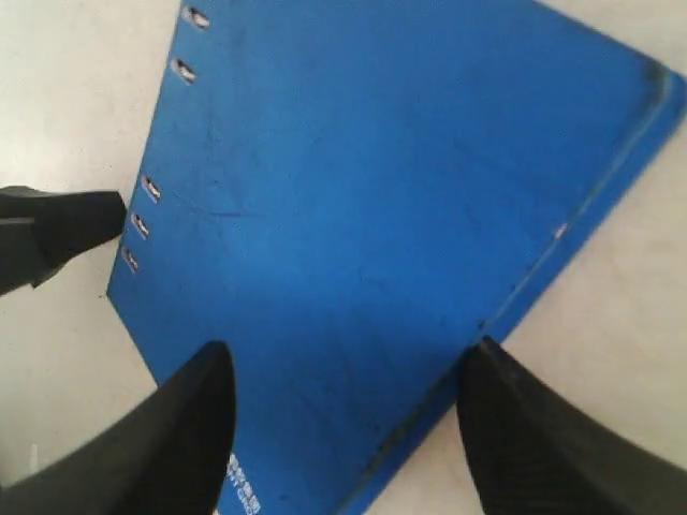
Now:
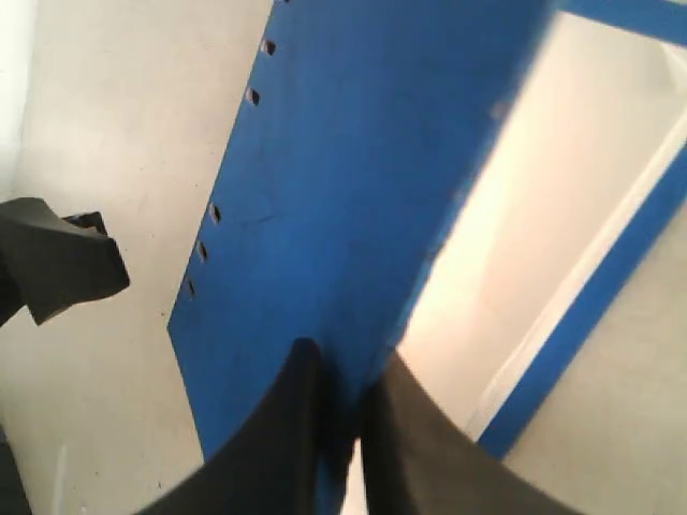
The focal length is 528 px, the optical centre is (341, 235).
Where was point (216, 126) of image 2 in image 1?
[121, 105]
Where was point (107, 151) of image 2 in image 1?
[32, 151]
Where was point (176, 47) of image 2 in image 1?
[77, 35]
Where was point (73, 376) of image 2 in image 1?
[33, 376]
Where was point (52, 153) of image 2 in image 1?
out of view
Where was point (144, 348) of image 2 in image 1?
[90, 334]
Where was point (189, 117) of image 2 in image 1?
[97, 101]
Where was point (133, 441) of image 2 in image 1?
[94, 424]
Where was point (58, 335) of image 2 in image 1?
[15, 340]
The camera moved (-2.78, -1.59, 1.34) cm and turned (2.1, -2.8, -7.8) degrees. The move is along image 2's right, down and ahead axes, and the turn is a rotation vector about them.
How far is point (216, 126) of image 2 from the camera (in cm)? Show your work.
Match in image 1: (121, 105)
Lens distortion: small
Corrected for the turn = (121, 105) rotated by (-2.1, 2.8, 7.8) degrees = (170, 101)
Disparity in x = 170 - 216 = -46 px
Pixels from centre = 170 - 341 = -171 px
Depth = (focal length * move right - pixels from centre * move ahead) / disparity = (528 * (-2.78) - (-171) * 1.34) / (-46) = (-1467.84 - (-229.14)) / (-46) = -1238.7 / (-46) = 26.9 cm
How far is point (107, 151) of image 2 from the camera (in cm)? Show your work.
Match in image 1: (32, 151)
Lens distortion: small
Corrected for the turn = (32, 151) rotated by (-2.1, 2.8, 7.8) degrees = (80, 135)
Disparity in x = 80 - 107 = -27 px
Pixels from centre = 80 - 341 = -261 px
Depth = (focal length * move right - pixels from centre * move ahead) / disparity = (528 * (-2.78) - (-261) * 1.34) / (-27) = (-1467.84 - (-349.74)) / (-27) = -1118.1 / (-27) = 41.4 cm
